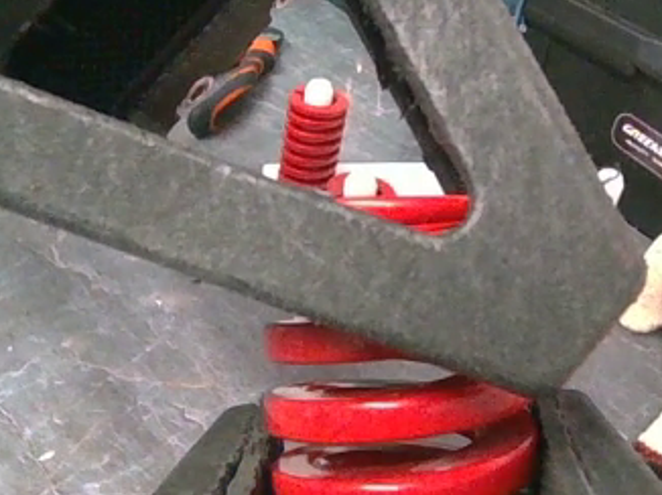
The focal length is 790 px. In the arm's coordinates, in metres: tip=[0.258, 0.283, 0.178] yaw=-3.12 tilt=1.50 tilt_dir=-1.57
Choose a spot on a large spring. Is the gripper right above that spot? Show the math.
Large spring: at (396, 465)
Where the gripper would land: (387, 438)
Offset right in the picture ~ 0.000 m
Offset up in the picture ~ -0.012 m
Picture right, in the arm's axes = (cos(yaw), sin(yaw)) = (cos(-3.12), sin(-3.12)) = (-1.000, -0.022)
Picture up, in the arm's axes = (-sin(yaw), cos(yaw)) = (0.022, -1.000)
Move = offset right * picture right + offset up * picture up = 0.000 * (-1.000, -0.022) + (-0.012) * (0.022, -1.000) = (0.000, 0.012) m
Target = tip + move = (0.258, 0.283) + (0.000, 0.012) = (0.258, 0.295) m
Distance to move = sqrt(0.000**2 + 0.012**2) = 0.012 m
Lined up (within 0.02 m)? 0.012 < 0.02, so yes
